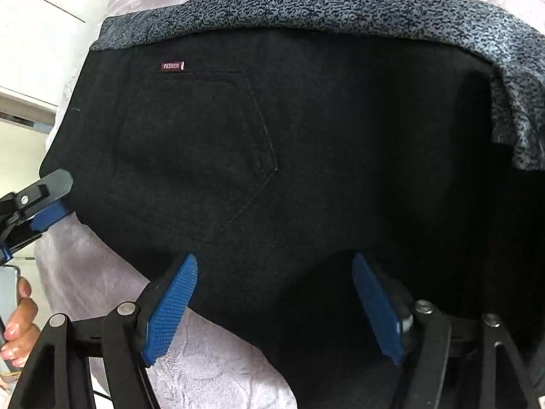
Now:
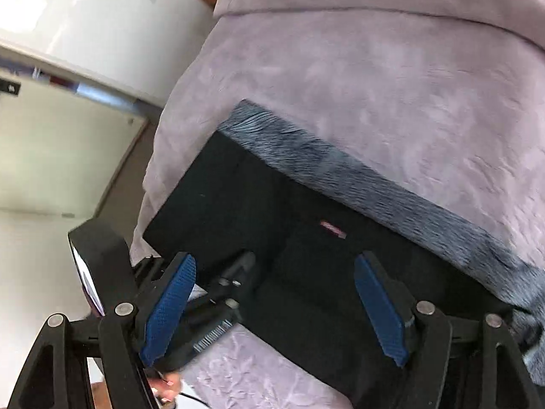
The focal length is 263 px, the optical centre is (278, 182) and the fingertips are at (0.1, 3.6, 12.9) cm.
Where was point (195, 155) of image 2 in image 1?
[75, 83]
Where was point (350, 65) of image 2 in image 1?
out of view
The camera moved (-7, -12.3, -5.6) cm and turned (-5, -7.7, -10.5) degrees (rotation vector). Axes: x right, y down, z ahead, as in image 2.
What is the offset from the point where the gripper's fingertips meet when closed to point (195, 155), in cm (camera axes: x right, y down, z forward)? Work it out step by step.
Match in image 1: (75, 83)
Lens distortion: too large to triangulate
Estimated depth ≈ 28.5 cm
Right of the camera ≈ -9.4 cm
Down from the camera ≈ -3.0 cm
Offset = (right, down, depth) - fingertips = (-9.4, -3.0, 28.5) - (0.1, 3.6, 12.9) = (-9.5, -6.6, 15.6) cm
Between the fingers? no
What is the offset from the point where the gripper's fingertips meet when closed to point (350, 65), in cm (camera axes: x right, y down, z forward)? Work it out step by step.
Match in image 1: out of view, so can't triangulate
Estimated depth ≈ 21.1 cm
Right of the camera ≈ 6.4 cm
Down from the camera ≈ -10.5 cm
Offset = (right, down, depth) - fingertips = (6.4, -10.5, 21.1) - (0.1, 3.6, 12.9) = (6.3, -14.1, 8.2) cm
Between the fingers? no
